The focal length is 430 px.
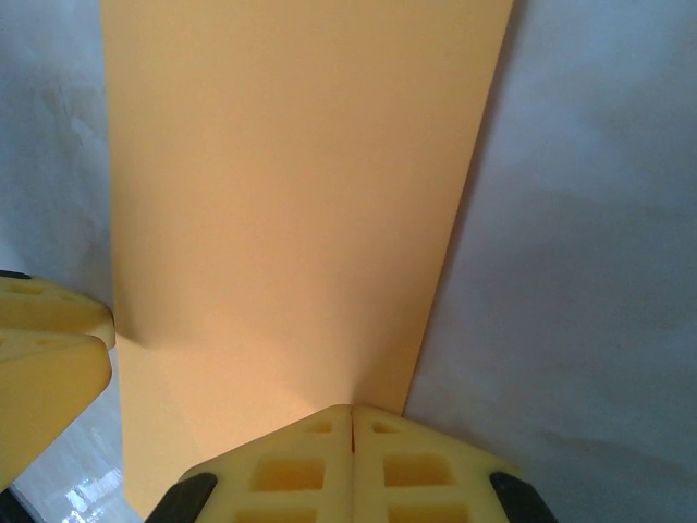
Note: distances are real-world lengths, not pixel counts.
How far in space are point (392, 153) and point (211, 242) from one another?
5.4 centimetres

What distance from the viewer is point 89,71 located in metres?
0.112

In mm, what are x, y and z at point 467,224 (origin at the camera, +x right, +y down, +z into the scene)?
(19, -7, 68)

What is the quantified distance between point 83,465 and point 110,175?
6.44 inches

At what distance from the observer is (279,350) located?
0.333 ft

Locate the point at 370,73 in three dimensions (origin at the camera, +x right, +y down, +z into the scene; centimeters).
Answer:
(0.4, -3.1, 6.9)

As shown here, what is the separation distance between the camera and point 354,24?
69 millimetres

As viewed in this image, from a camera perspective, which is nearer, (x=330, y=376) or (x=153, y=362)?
(x=330, y=376)

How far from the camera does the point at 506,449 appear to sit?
75mm

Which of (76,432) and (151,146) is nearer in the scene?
(151,146)

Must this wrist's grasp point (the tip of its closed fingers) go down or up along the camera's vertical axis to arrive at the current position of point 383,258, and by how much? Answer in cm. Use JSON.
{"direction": "up", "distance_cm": 3.7}

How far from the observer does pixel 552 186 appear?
5.9 cm

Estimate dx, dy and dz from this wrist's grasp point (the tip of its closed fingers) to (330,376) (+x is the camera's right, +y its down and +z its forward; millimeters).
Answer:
(-5, -11, 1)

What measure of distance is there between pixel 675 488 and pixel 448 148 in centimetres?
6.0

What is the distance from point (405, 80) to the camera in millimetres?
67

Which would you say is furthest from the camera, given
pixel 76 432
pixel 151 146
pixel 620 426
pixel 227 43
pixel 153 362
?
pixel 76 432

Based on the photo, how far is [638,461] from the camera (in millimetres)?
63

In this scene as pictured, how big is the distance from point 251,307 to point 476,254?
5.7cm

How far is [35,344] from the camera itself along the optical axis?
0.108 meters

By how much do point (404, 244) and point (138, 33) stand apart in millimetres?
80

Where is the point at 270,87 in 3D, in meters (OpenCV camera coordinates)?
(-0.015, -0.034, 0.081)

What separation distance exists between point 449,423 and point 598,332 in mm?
32

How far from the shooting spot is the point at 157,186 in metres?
0.110

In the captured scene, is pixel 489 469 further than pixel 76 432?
No

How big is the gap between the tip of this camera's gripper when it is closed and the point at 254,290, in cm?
3.8

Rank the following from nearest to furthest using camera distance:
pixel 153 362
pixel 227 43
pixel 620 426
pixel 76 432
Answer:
pixel 620 426, pixel 227 43, pixel 153 362, pixel 76 432

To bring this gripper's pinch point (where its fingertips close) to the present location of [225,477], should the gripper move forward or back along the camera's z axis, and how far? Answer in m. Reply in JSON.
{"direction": "back", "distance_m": 0.030}
